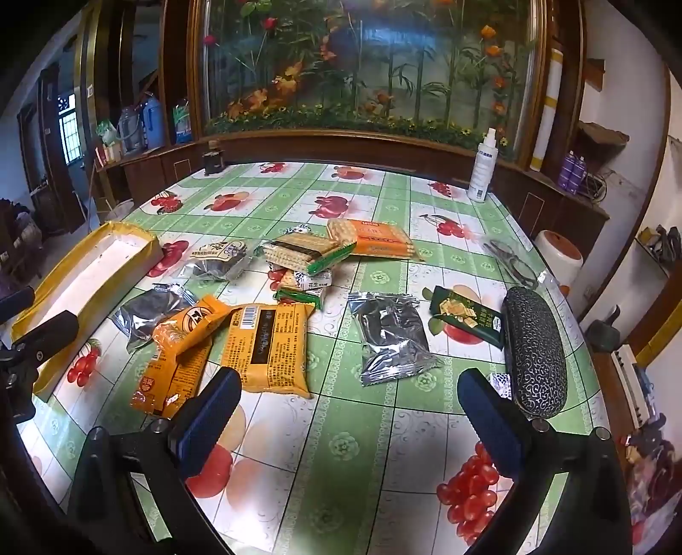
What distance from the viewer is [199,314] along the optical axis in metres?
0.230

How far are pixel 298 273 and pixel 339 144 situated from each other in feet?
3.670

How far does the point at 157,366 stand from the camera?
183 millimetres

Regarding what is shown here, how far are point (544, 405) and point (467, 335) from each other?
0.111 m

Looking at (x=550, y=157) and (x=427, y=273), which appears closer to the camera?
(x=427, y=273)

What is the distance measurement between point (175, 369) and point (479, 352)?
28.4 centimetres

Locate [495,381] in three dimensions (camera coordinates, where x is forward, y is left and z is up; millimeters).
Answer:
(194, -129, -76)

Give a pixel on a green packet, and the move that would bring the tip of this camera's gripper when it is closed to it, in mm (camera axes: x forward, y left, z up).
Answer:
[467,316], offset (125, -123, 13)

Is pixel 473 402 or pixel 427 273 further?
pixel 427 273

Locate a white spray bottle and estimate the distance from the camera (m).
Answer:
(484, 169), 0.460 m

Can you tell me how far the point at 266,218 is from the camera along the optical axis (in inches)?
15.67

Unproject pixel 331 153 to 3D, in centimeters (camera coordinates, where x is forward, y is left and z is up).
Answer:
(116.1, 8.2, 68.8)

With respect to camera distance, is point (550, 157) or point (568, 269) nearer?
point (568, 269)

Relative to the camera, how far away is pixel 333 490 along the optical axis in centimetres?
14.4

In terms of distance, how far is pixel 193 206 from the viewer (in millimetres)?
438

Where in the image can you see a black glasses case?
[535,354]

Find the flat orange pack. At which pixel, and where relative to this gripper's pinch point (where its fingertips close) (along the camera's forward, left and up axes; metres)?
(271, 346), offset (0.078, 0.064, -0.007)

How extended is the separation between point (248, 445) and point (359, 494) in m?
0.089

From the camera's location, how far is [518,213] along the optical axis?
1.133 meters

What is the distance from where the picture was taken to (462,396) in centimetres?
9.7

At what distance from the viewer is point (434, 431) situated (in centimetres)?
17.8
